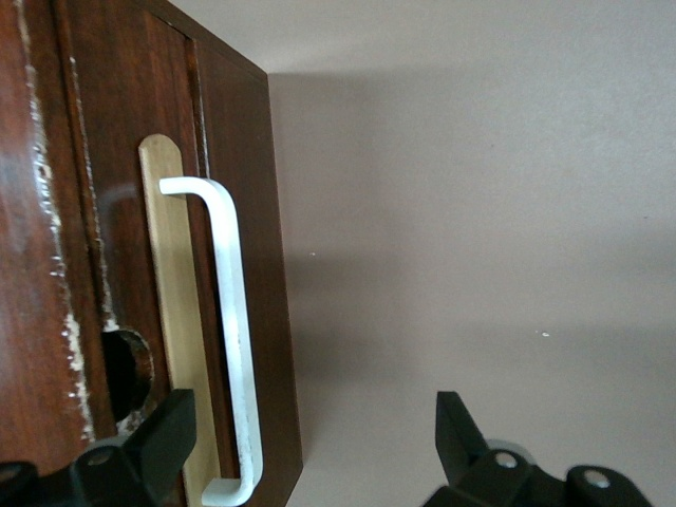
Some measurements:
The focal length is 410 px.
- how far ahead of the gripper tips is the white handle near (230, 339) along its axis
(Unit: m) Round it.
- 0.03 metres
- Determine the lateral and vertical displacement of the end effector required to align it with the white handle near (230, 339) in the gripper's frame.
A. right 0.04 metres, then up 0.02 metres
B. left 0.04 metres, then up 0.02 metres
C. left 0.04 metres, then down 0.02 metres
D. right 0.04 metres, then down 0.02 metres
- B.
